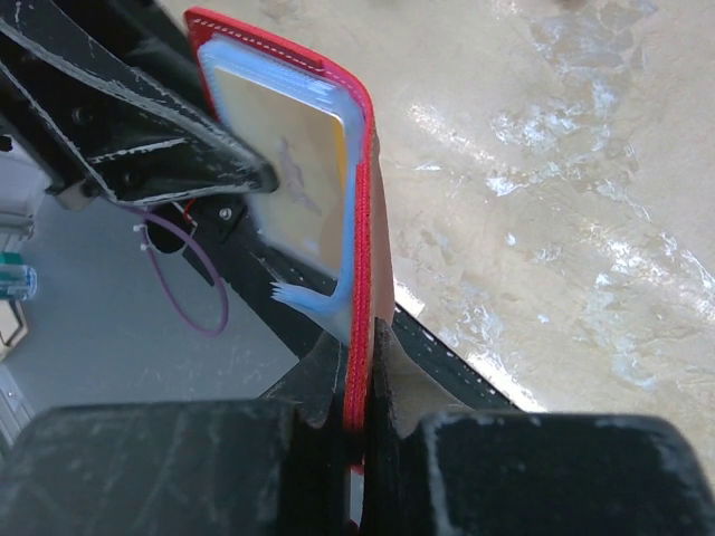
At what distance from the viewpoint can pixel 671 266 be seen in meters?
0.321

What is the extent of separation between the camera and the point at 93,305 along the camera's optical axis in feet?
2.000

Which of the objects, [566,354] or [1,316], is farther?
[1,316]

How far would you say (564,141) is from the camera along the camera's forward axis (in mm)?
356

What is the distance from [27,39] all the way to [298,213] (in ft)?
0.338

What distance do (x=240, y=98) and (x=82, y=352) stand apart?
2.038 ft

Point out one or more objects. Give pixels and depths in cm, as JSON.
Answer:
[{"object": "thin tan-gold credit card", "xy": [286, 168], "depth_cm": 15.4}]

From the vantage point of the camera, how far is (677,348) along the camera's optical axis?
12.50 inches

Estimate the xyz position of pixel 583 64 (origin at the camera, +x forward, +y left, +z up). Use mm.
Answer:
(351, -176, 170)

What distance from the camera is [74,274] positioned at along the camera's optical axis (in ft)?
2.074

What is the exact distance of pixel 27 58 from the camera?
0.153 m

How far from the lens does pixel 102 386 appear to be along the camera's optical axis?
0.595m

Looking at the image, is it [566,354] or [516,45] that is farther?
[516,45]

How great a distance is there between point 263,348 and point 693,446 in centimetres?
38.6

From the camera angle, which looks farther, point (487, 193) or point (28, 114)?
point (487, 193)

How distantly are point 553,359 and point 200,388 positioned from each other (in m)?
0.387

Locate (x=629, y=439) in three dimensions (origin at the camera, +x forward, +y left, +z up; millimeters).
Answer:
(32, -19, -12)

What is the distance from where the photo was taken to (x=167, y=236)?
0.549 meters
